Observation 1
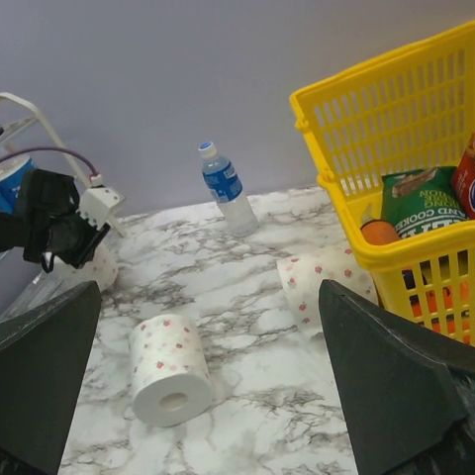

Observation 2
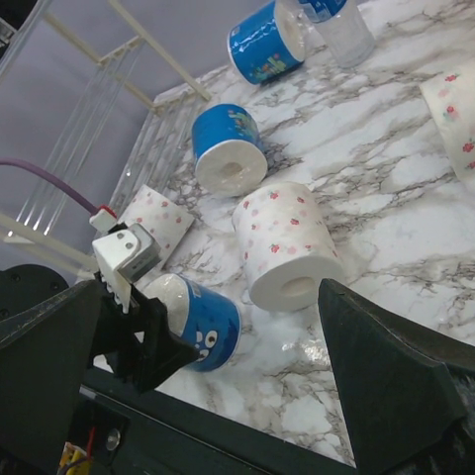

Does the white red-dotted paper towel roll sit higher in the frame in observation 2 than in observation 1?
yes
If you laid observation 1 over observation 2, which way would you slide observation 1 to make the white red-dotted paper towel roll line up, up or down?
up
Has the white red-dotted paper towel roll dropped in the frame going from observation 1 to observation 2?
no
